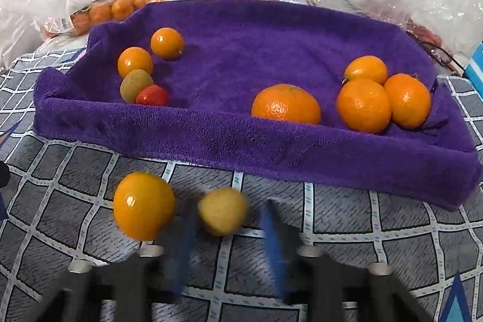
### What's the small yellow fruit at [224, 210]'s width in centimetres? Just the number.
2.4

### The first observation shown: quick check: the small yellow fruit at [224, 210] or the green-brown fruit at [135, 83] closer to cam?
small yellow fruit

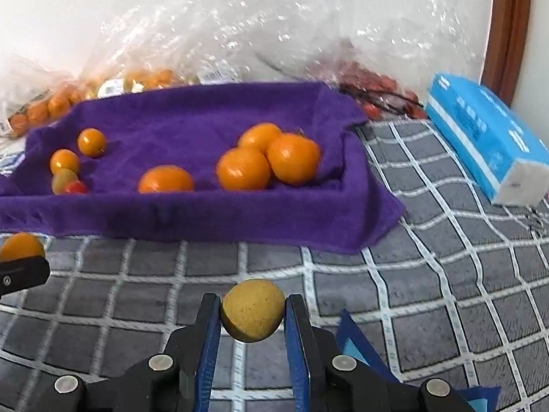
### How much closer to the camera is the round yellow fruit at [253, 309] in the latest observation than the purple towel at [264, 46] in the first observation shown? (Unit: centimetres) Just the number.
12.2

